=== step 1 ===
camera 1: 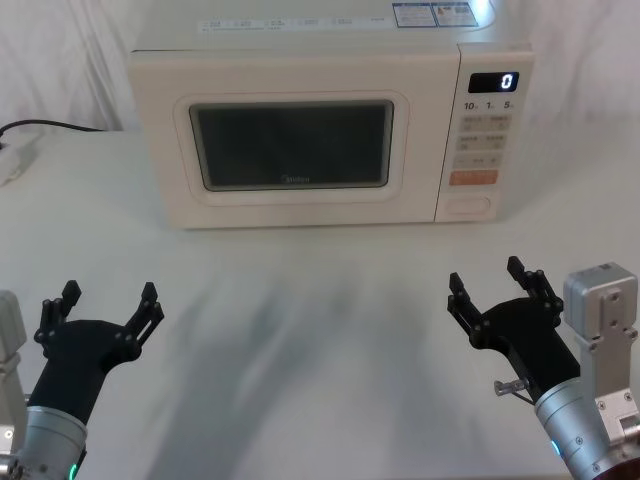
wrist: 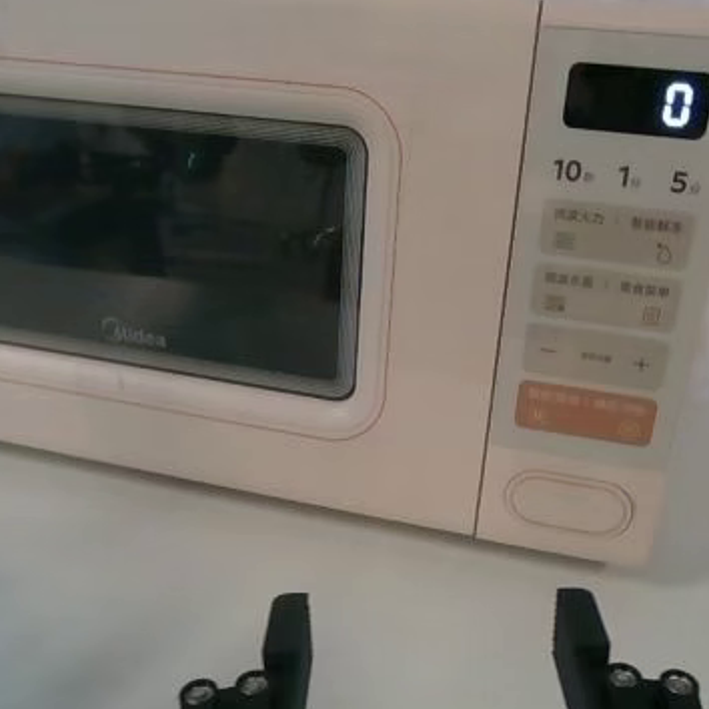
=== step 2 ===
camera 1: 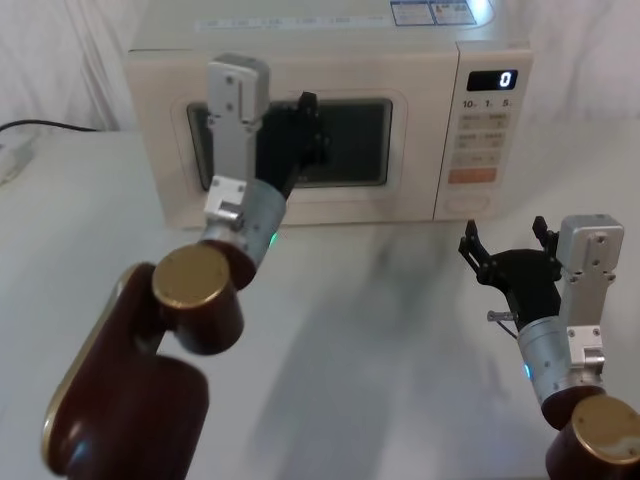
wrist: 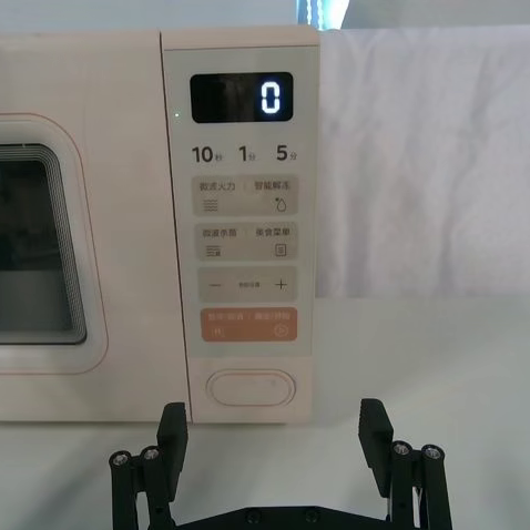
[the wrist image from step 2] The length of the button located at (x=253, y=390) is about 5.8cm.
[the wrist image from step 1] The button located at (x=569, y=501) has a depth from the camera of 35.9cm.
